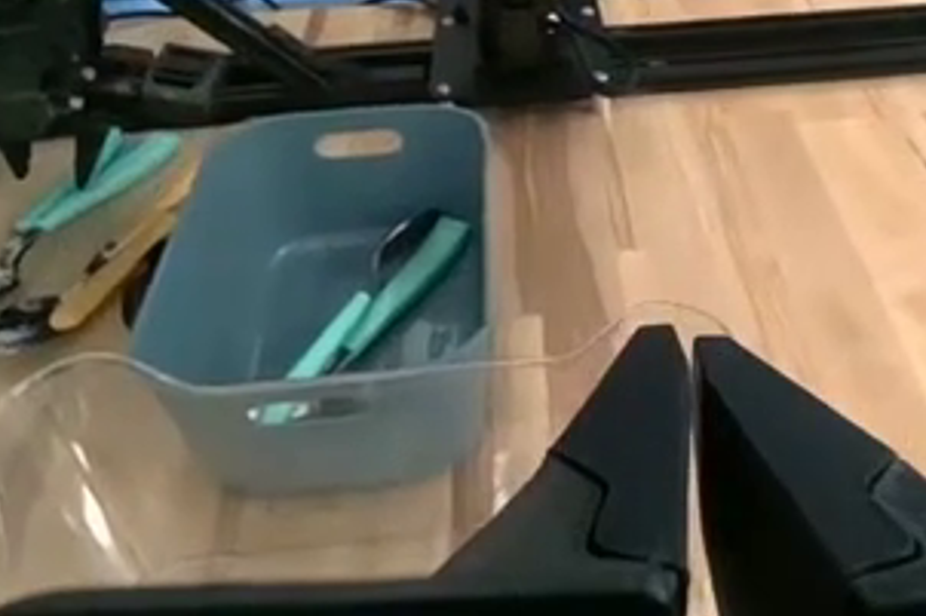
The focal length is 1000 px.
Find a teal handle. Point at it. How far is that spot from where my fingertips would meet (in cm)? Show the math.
Where the fingertips would meet: pixel (710, 367), depth ≈ 10.9 cm
Teal handle: pixel (142, 157), depth ≈ 63.1 cm
Ahead = object depth - fingertip depth = 63.1 - 10.9 = 52.2 cm
Right of the fingertips ≈ -31.2 cm
Down from the fingertips ≈ -4.4 cm
Total distance = sqrt(ahead^2 + right^2 + down^2) = sqrt(52.2^2 + (-31.2)^2 + (-4.4)^2) = 61.0 cm
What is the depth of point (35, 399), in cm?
47.6
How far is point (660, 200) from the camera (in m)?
0.60
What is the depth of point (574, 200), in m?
0.60
